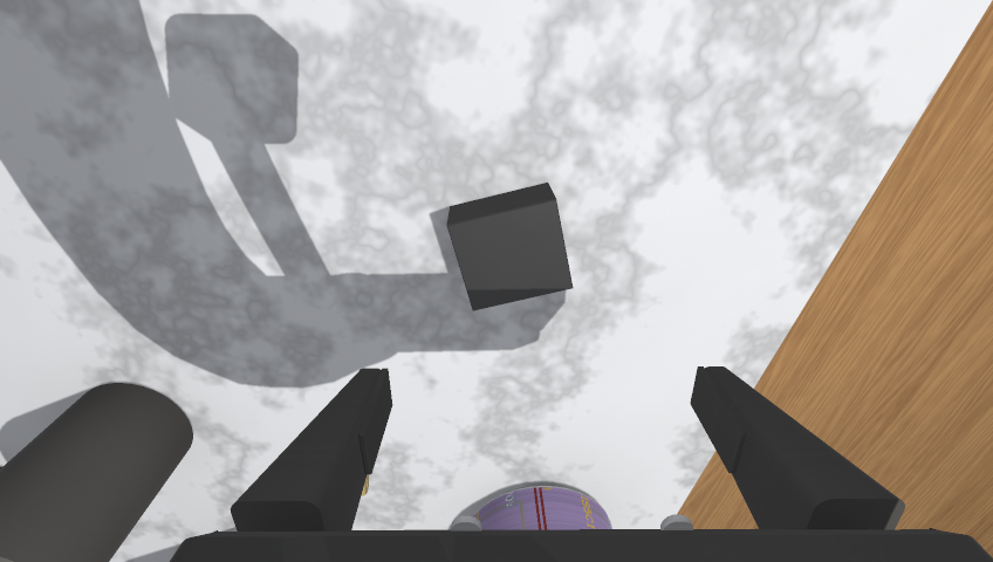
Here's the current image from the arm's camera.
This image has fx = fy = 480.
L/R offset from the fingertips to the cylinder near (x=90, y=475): Left by 17 centimetres
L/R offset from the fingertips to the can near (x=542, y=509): Right by 1 centimetre
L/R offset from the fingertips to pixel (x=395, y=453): Left by 7 centimetres
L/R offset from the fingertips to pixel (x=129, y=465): Left by 16 centimetres
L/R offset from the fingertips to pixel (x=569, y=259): Right by 2 centimetres
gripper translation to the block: Left by 1 centimetre; up by 2 centimetres; forward by 6 centimetres
